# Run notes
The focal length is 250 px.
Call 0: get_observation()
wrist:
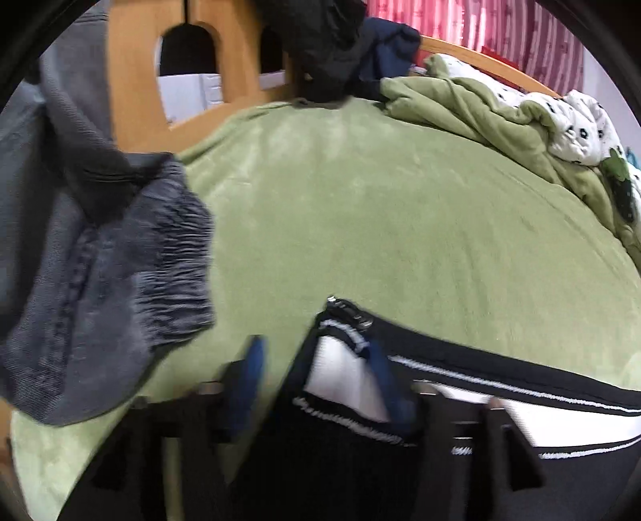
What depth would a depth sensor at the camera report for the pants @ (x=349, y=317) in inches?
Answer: 5.3 inches.
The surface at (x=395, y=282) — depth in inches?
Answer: 6.1 inches.
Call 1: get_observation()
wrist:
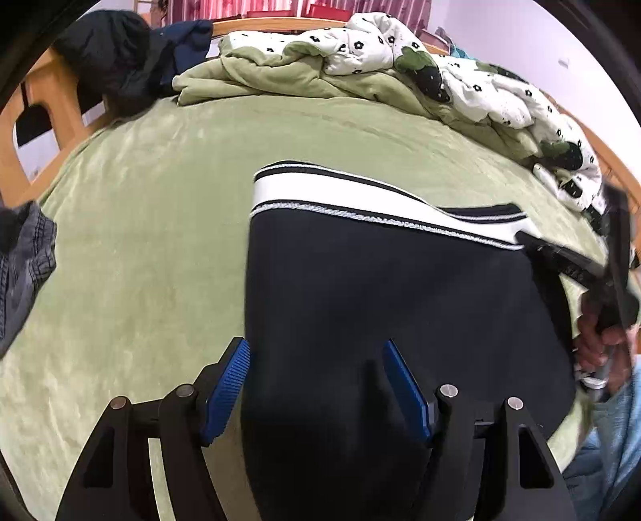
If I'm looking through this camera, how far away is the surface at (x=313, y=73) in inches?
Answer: 18.0 inches.
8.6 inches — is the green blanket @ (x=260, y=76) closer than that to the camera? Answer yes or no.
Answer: No.
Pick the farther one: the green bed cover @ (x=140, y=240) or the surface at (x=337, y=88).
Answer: The surface at (x=337, y=88).
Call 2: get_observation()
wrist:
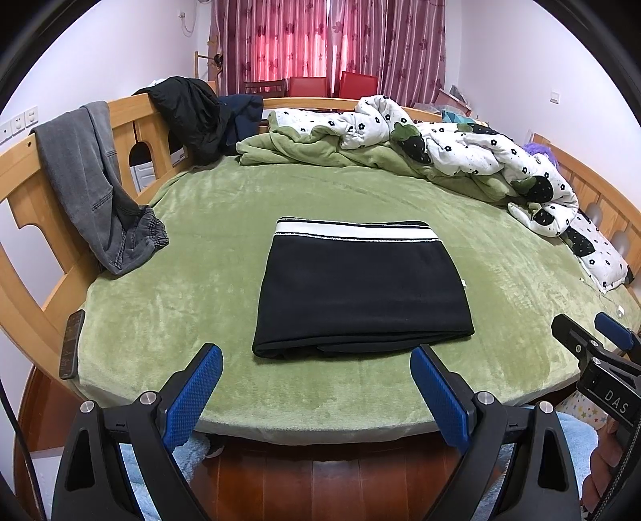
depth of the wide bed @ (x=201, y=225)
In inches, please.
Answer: 21.6 inches.
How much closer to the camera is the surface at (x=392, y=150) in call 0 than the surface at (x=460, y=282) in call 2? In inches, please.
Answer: 2.7 inches.
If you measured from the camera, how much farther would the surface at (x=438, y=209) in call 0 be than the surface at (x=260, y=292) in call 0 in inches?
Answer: 2.4 inches.
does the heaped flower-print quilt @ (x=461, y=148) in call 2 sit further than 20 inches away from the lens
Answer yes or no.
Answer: Yes.
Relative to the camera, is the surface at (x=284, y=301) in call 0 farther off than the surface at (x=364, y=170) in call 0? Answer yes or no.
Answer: No.
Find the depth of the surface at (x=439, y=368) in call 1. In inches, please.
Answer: 5.0 inches.
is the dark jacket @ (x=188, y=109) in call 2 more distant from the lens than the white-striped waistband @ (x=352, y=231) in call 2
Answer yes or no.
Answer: Yes.
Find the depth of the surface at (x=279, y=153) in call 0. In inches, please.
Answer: 10.7 inches.
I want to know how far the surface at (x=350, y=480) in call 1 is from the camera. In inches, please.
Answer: 3.6 inches.
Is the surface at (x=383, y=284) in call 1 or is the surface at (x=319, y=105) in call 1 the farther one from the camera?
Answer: The surface at (x=319, y=105) in call 1.
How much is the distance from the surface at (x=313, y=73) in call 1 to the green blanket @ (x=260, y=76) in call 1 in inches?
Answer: 5.1 inches.
